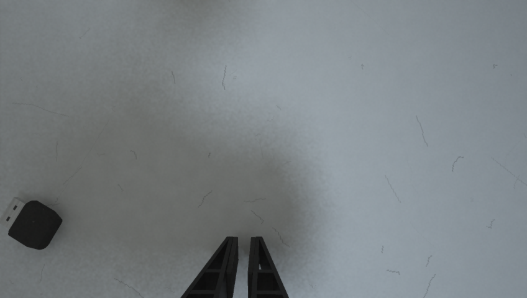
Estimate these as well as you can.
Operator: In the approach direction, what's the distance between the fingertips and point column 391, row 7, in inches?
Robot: 2.0
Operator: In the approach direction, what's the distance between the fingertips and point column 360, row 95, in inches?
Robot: 1.2
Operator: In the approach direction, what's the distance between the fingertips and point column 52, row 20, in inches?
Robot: 2.5
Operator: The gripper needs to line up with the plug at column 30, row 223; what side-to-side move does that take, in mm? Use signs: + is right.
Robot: -106
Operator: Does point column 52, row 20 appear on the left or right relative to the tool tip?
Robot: left
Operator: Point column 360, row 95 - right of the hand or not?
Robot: yes
